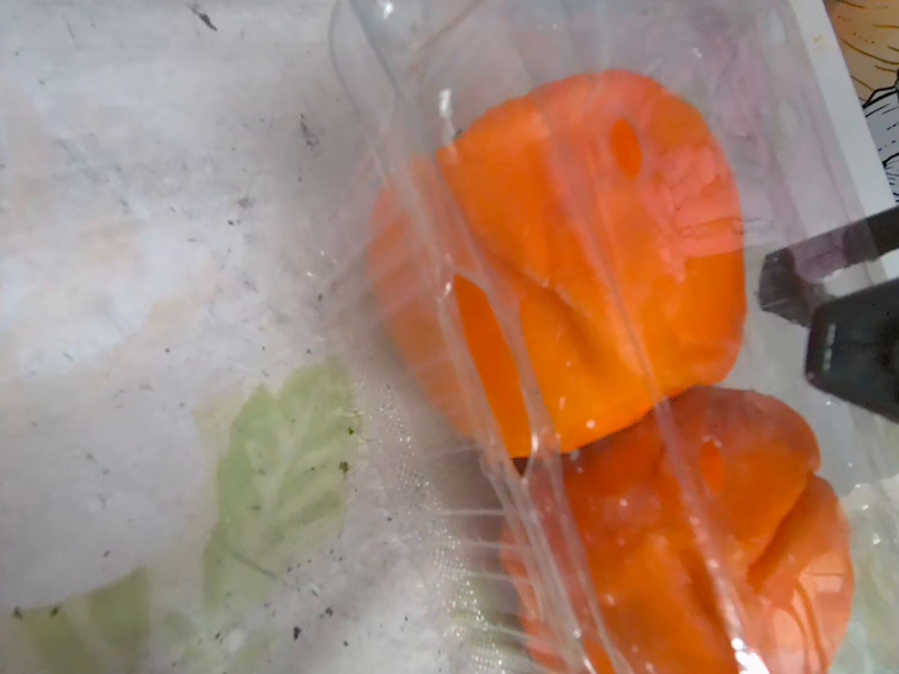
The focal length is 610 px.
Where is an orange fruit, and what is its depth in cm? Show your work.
Pixel: (588, 184)
Opposite edges: (491, 110), (641, 416)
Span in the image = sqrt((641 - 491)**2 + (416 - 110)**2) = 341 px
Real span ~ 6.3 cm
Depth = focal length * real span / span in the image = 610 * 6.3 / 341 = 11.3 cm
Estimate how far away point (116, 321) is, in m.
0.112
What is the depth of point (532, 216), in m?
0.115
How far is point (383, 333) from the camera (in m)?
0.146
